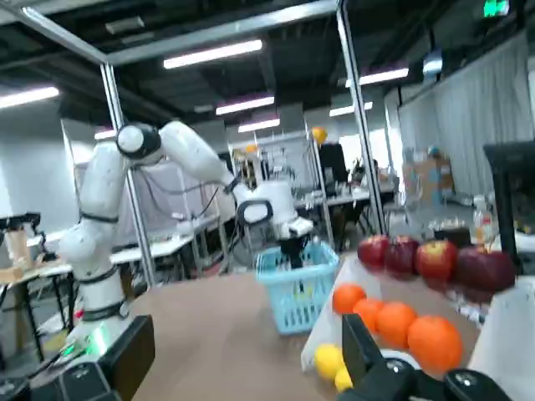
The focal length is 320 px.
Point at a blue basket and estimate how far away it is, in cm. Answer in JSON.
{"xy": [298, 291], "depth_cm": 84.4}
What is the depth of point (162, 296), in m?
1.48
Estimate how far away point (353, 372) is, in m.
0.12
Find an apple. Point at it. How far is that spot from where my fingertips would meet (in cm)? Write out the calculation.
Where the fingertips would meet: pixel (250, 315), depth ≈ 15.6 cm
Apple: pixel (399, 256), depth ≈ 60.7 cm
Forward = object depth - fingertip depth = 60.7 - 15.6 = 45.1 cm
Right of the fingertips ≈ 25.6 cm
Down from the fingertips ≈ 4.9 cm
Straight-line distance = √(forward² + right² + down²) = √(45.1² + 25.6² + 4.9²) = 52.1 cm
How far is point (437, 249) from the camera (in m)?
0.54
